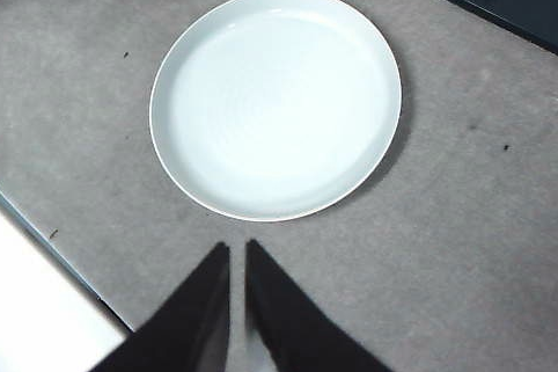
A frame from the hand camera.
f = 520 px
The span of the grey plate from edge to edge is 18.4 centimeters.
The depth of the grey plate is 38.7 centimeters.
